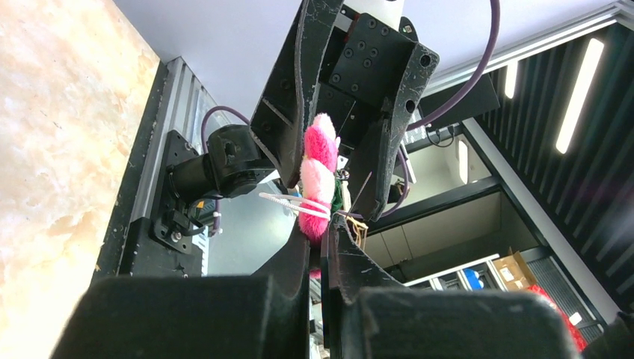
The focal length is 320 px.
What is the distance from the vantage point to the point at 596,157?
2753 mm

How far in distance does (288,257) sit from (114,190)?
349mm

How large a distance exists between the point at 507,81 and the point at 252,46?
12.429 ft

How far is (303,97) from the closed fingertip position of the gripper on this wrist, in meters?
0.07

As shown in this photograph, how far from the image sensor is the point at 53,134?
313 mm

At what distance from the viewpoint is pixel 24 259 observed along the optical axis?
0.821 feet

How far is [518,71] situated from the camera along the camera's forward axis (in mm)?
3348

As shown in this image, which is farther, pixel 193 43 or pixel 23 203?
pixel 193 43

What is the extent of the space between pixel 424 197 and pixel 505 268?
1313 mm

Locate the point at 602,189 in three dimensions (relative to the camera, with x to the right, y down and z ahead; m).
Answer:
(2.479, 0.089, 2.826)

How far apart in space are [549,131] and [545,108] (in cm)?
25.2

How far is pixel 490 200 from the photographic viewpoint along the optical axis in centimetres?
407.7

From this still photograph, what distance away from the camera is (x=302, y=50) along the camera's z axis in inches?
7.22

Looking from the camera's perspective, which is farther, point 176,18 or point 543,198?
point 543,198

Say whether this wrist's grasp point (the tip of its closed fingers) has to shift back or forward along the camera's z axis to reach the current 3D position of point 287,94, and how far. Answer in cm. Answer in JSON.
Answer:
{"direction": "forward", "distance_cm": 6.0}

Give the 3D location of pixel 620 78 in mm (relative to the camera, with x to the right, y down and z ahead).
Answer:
(2126, -718, 2281)

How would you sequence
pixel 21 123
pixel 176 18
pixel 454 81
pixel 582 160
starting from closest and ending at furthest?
pixel 21 123 → pixel 176 18 → pixel 454 81 → pixel 582 160

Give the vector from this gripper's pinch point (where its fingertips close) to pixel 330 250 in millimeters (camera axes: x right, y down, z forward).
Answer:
(3, 3, -46)

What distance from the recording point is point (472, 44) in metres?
0.73

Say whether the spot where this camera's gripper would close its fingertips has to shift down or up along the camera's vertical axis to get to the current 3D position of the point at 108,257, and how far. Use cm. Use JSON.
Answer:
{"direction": "down", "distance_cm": 6.4}

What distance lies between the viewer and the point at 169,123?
0.52m

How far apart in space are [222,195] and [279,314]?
0.42m

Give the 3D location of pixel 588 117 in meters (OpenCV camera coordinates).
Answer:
(2.227, -0.516, 2.667)

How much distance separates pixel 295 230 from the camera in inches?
4.84

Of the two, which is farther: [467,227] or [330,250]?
[467,227]

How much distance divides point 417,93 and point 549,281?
161.06 inches

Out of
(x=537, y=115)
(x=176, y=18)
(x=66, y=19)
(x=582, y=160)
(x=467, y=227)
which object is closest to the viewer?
(x=66, y=19)
